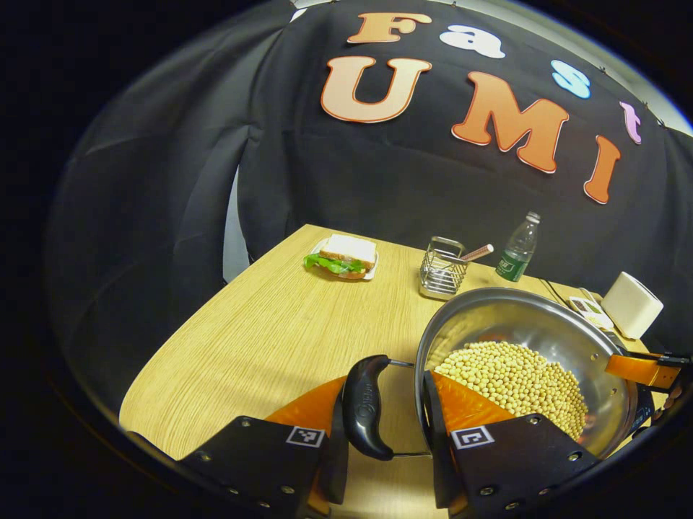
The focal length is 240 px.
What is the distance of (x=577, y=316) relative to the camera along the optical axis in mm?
174

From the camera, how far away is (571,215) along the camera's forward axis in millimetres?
470

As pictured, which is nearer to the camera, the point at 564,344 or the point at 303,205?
the point at 564,344

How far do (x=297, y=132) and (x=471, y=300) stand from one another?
75.4cm

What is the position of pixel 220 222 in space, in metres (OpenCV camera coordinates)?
(-0.385, -0.125, 0.617)

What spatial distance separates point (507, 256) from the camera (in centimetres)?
40.8

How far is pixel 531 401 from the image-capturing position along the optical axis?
0.13 metres

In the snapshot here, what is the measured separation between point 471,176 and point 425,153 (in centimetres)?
15.5

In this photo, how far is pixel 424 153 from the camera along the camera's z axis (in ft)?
1.90

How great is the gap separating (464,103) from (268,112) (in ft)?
1.96

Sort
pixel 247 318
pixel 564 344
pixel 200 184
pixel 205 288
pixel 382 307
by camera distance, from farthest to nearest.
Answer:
pixel 205 288, pixel 200 184, pixel 382 307, pixel 247 318, pixel 564 344

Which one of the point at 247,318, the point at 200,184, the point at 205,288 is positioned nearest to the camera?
the point at 247,318

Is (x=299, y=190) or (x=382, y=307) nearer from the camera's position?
(x=382, y=307)

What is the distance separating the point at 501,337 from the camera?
221 mm

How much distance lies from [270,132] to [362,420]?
0.81 meters

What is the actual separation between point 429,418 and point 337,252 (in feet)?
1.27

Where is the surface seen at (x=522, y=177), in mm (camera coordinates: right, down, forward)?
(501, -282, 488)

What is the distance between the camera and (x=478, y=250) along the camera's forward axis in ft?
1.16

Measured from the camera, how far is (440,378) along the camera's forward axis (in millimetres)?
116

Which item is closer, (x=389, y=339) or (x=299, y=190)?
(x=389, y=339)

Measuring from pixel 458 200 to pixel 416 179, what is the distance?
14.2 cm

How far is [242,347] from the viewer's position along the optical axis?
0.26 metres

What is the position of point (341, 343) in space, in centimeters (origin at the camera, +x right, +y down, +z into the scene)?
(-1.0, 13.2, 30.1)
